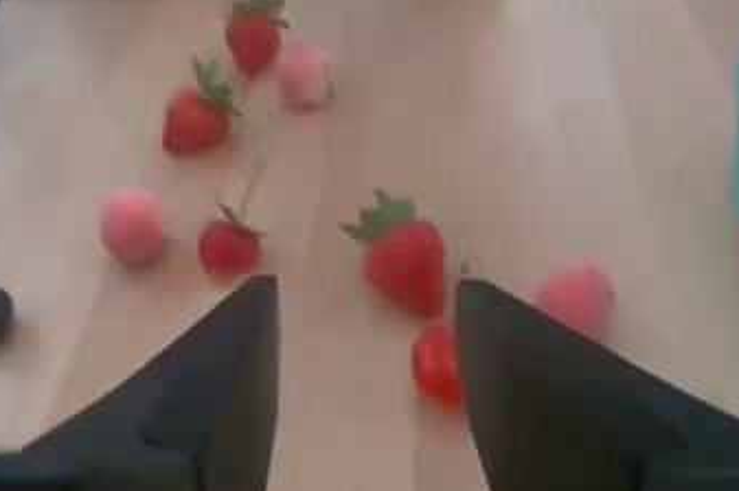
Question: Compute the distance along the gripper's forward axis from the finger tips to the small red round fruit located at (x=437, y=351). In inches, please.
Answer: That'd be 4.5 inches.

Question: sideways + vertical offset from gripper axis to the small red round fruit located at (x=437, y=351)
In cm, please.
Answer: Move 3.5 centimetres to the right and 7.4 centimetres down.

